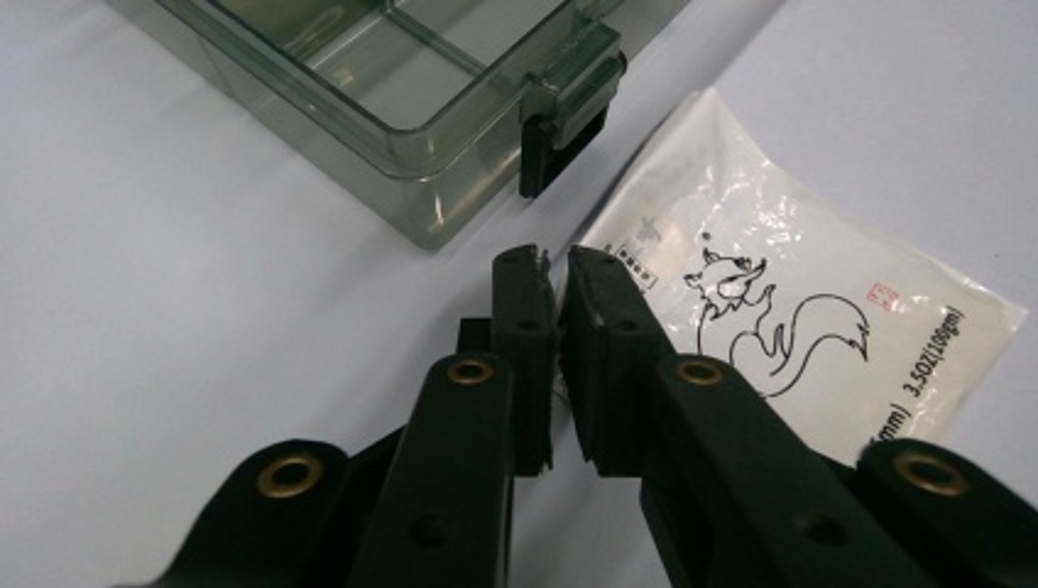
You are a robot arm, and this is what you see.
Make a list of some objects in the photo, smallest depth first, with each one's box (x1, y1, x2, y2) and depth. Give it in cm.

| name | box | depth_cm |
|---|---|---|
| white plastic packet | [583, 91, 1026, 463] | 10.9 |
| transparent grey plastic box | [113, 0, 688, 250] | 13.4 |

